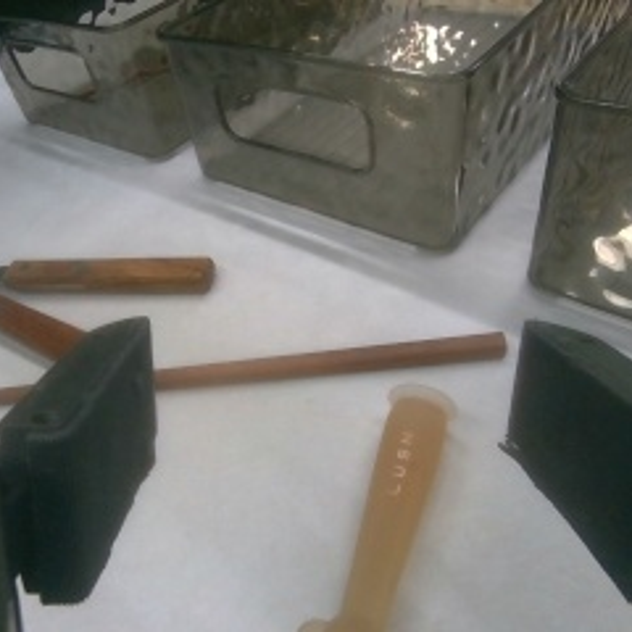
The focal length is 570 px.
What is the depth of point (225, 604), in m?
0.16
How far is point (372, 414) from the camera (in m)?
0.19
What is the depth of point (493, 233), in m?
0.24
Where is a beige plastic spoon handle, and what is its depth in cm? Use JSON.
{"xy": [414, 430], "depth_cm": 17.6}
